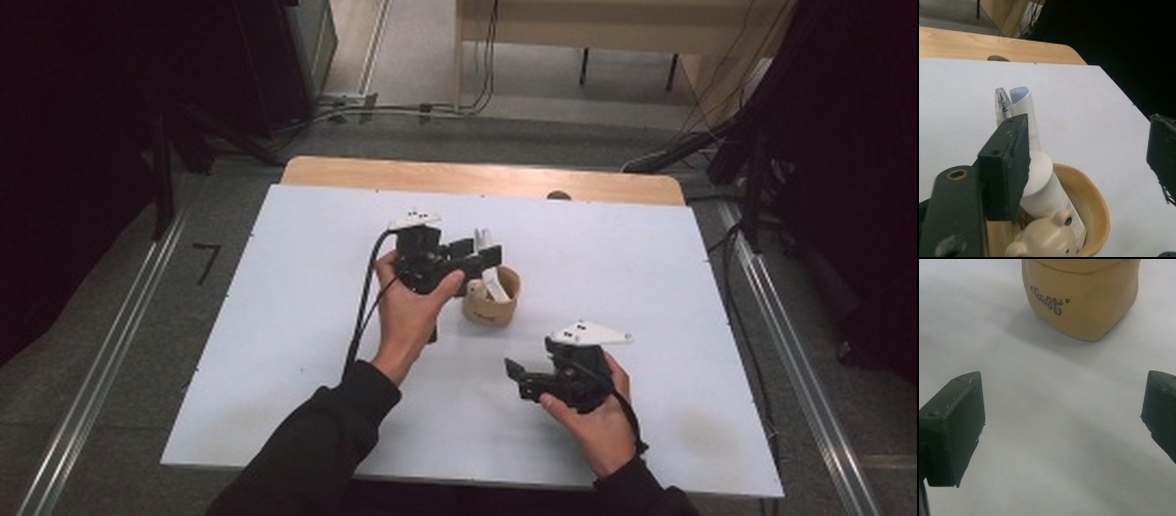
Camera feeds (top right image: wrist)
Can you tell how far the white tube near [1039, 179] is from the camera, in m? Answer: roughly 0.111 m
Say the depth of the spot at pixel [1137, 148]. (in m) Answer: roughly 0.384 m
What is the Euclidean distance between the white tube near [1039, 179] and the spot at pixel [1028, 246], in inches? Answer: roughly 1.2 in
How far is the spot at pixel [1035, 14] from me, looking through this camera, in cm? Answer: roughly 160.8 cm
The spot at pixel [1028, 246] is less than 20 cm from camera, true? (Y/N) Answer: Y
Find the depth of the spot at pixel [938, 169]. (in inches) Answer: roughly 8.4 in
